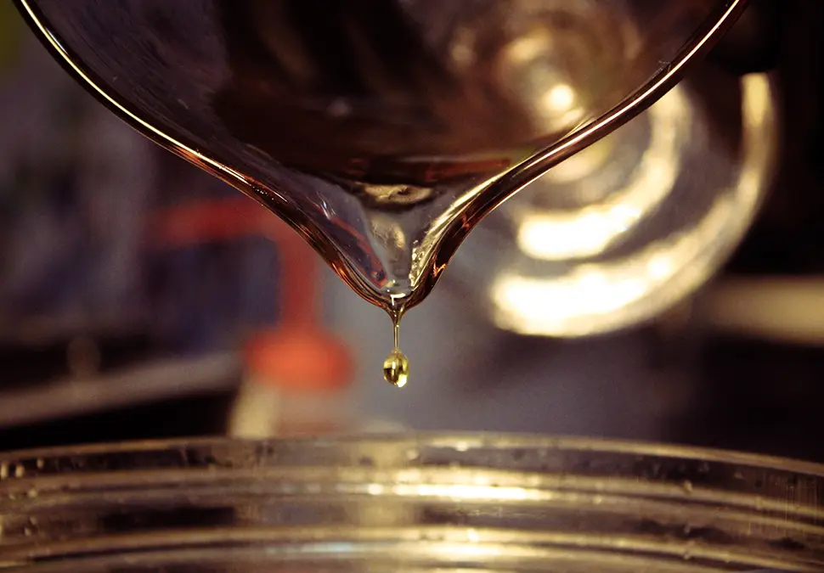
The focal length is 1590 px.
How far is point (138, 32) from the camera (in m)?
0.252
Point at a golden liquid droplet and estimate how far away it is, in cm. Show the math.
Location: (396, 356)
Edge pixels: (393, 300), (397, 387)
Size in the image = sqrt((397 - 393)^2 + (387 - 300)^2) = 87 px
Actual size ≈ 1.5 cm
Distance from the camera = focal length * actual size / size in the image = 1590 * 1.5 / 87 = 27.4 cm
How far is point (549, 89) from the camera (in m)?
0.265
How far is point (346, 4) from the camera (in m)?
0.262
